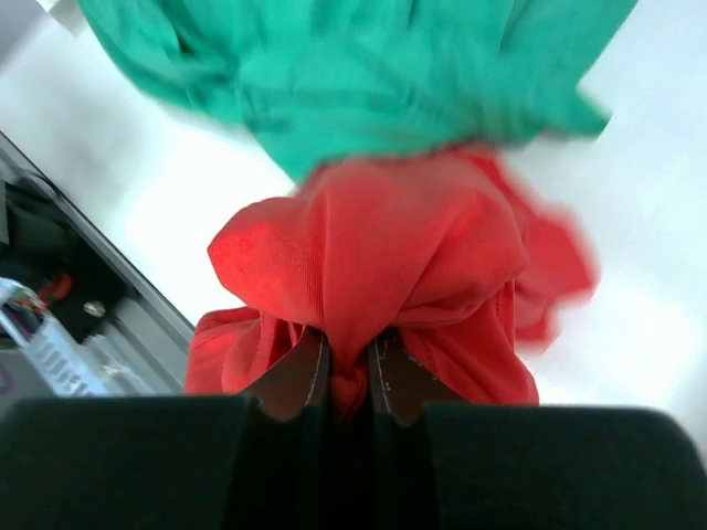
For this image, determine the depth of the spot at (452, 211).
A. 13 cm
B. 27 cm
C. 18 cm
A. 13 cm

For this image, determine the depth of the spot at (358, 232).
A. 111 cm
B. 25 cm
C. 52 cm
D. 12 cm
D. 12 cm

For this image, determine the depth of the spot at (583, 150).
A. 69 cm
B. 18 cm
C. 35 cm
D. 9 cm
C. 35 cm

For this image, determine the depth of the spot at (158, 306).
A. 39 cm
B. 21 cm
A. 39 cm

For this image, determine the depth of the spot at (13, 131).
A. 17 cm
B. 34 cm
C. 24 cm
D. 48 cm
D. 48 cm

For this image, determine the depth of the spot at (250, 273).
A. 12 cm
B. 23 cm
A. 12 cm

